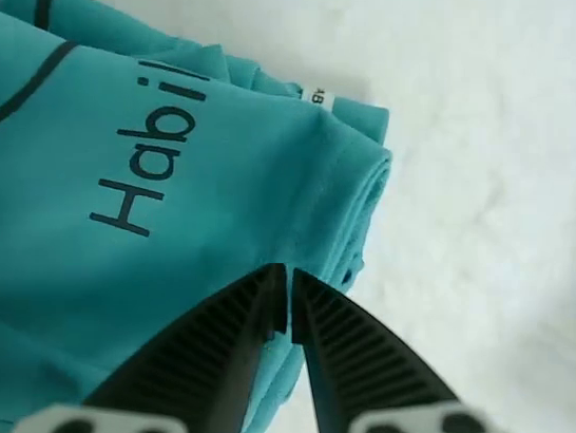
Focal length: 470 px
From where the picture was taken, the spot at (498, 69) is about 15.2 centimeters away.
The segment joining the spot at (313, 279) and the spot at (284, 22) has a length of 8.4 centimeters.
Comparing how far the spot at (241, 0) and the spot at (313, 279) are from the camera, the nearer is the spot at (313, 279).
